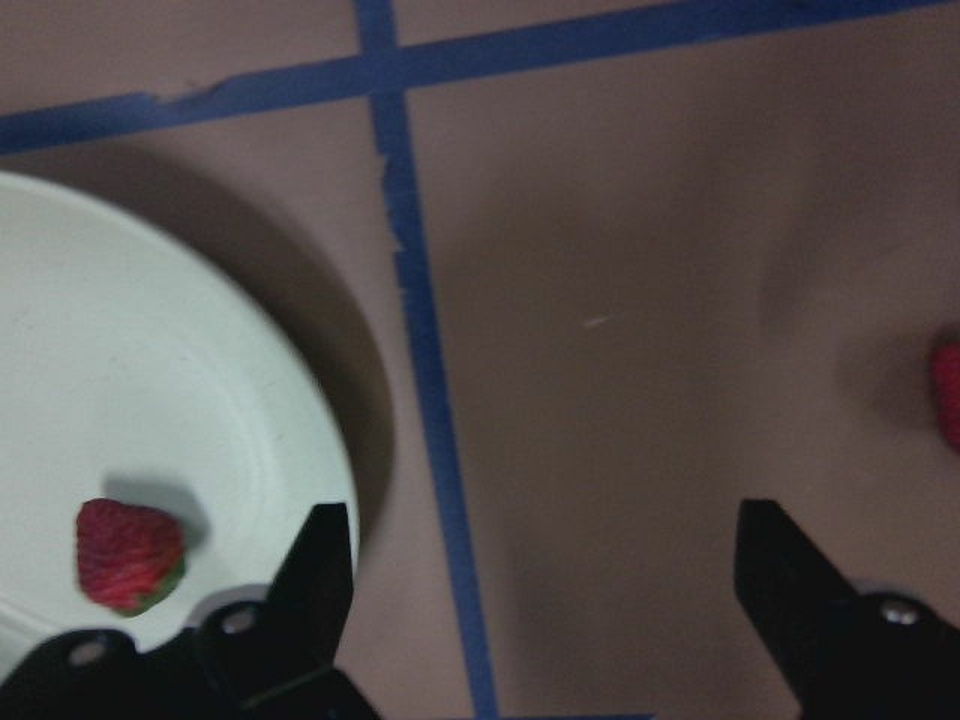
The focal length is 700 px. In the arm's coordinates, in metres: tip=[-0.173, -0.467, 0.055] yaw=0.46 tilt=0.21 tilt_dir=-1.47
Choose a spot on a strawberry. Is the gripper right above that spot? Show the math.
Strawberry: at (131, 566)
Where the gripper would land: (547, 410)
Gap right in the picture ~ -0.127 m
Gap up in the picture ~ -0.043 m
Picture right, in the arm's axes = (cos(yaw), sin(yaw)) = (cos(0.46), sin(0.46)) = (0.896, 0.444)
Picture up, in the arm's axes = (-sin(yaw), cos(yaw)) = (-0.444, 0.896)
Move = gap right * picture right + gap up * picture up = -0.127 * (0.896, 0.444) + (-0.043) * (-0.444, 0.896) = (-0.095, -0.095) m
Goal = tip + move = (-0.173, -0.467) + (-0.095, -0.095) = (-0.268, -0.562) m
Distance to move = sqrt((-0.095)**2 + (-0.095)**2) = 0.134 m
Lined up (within 0.02 m)? 0.134 >= 0.02, so no
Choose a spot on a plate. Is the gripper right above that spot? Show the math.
Plate: at (155, 390)
Where the gripper would land: (547, 410)
Gap right in the picture ~ -0.118 m
Gap up in the picture ~ 0.008 m
Picture right, in the arm's axes = (cos(yaw), sin(yaw)) = (cos(0.46), sin(0.46)) = (0.896, 0.444)
Picture up, in the arm's axes = (-sin(yaw), cos(yaw)) = (-0.444, 0.896)
Move = gap right * picture right + gap up * picture up = -0.118 * (0.896, 0.444) + 0.008 * (-0.444, 0.896) = (-0.109, -0.045) m
Goal = tip + move = (-0.173, -0.467) + (-0.109, -0.045) = (-0.282, -0.512) m
Distance to move = sqrt((-0.109)**2 + (-0.045)**2) = 0.118 m
Lined up (within 0.02 m)? 0.118 >= 0.02, so no
